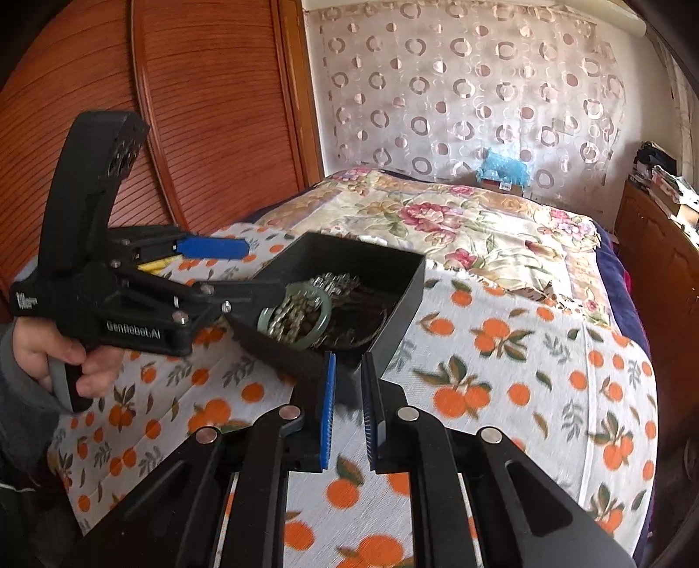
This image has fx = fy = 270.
Depth to the wooden wardrobe door at pixel (196, 109), please. Report lengths in cm.
67.9
Depth ordering question: the spot at pixel (488, 370) in front of the spot at pixel (543, 268) relative to the camera? (yes/no)
yes
Straight-line distance, the spot at pixel (295, 518) to the wooden wardrobe door at pixel (196, 109)? Report lengths in cm.
110.6
Answer this for the image: the spot at pixel (187, 421) closer to the camera than the spot at pixel (439, 162)? (yes/no)
yes
Is it more than 3.2 cm from the camera to the spot at pixel (172, 464)? (yes/no)
yes
Camera-to-spot at pixel (295, 518) range? Report lengths in cm.
12.6
Can you tell how far the spot at pixel (227, 216) is from the camera? Report lengths in cm.
99.3
